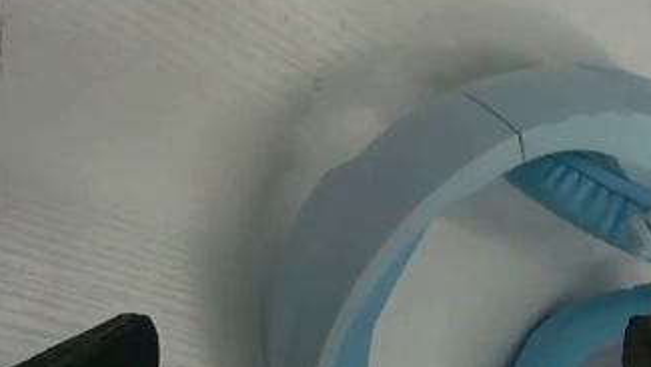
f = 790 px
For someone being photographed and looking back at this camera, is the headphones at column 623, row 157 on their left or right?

left

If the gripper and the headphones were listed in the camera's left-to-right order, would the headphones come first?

no

